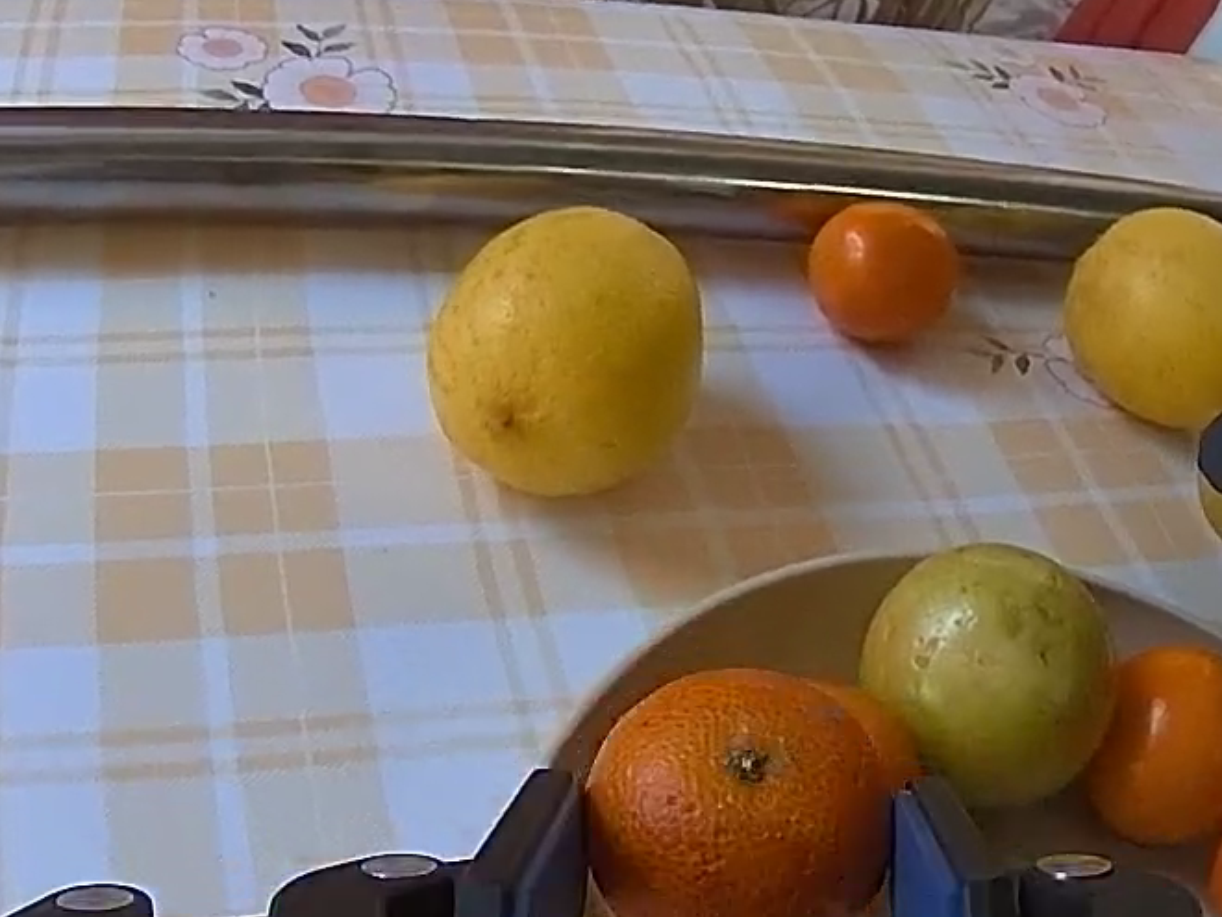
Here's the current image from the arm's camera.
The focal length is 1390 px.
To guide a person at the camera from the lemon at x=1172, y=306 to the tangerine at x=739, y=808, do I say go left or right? left
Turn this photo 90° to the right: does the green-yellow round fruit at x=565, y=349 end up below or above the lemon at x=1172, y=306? above
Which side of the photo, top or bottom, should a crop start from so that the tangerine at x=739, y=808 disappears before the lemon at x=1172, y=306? bottom
